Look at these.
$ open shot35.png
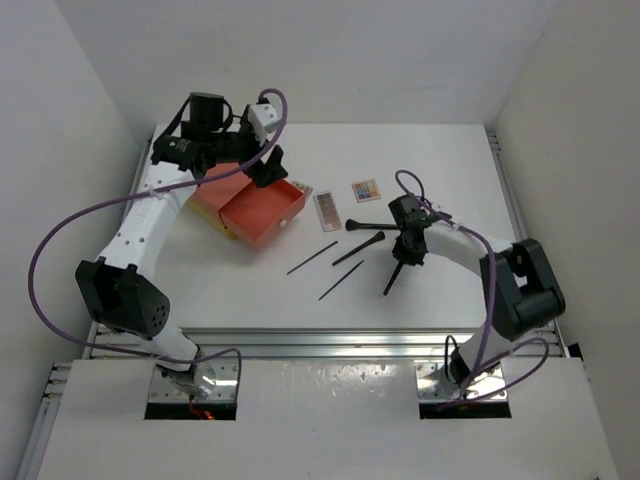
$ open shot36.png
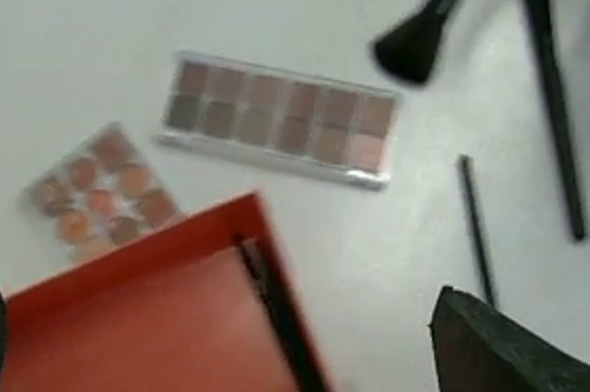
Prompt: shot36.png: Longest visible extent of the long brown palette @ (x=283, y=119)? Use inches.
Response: Around 4.9 inches.

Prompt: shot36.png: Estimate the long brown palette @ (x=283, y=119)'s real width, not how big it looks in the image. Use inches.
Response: Around 2.1 inches.

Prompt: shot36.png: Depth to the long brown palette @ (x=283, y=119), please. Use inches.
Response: Around 18.0 inches.

